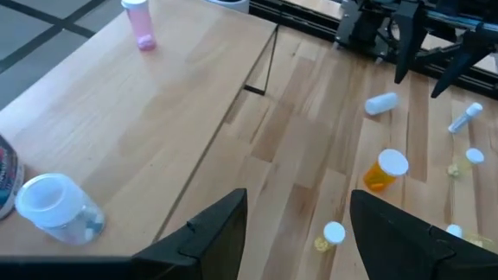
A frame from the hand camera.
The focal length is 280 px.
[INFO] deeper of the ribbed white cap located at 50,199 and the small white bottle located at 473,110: The small white bottle
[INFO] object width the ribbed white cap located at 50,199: 1.4 in
